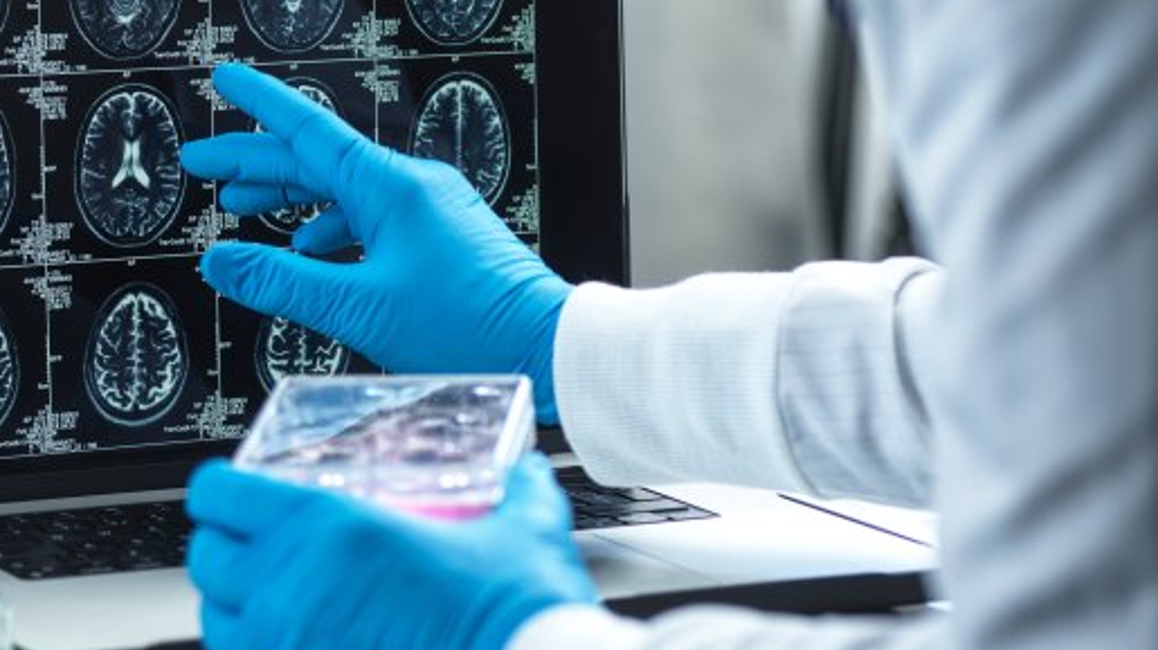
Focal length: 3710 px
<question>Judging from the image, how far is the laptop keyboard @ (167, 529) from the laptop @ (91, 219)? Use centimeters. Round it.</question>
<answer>Just about 13 centimeters.</answer>
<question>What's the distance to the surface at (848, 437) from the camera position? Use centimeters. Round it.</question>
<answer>Approximately 135 centimeters.</answer>
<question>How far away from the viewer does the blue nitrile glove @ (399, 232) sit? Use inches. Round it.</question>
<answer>55 inches or so.</answer>
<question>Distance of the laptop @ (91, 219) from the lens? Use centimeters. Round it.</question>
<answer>Around 143 centimeters.</answer>
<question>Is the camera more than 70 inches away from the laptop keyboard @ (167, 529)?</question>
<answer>No</answer>
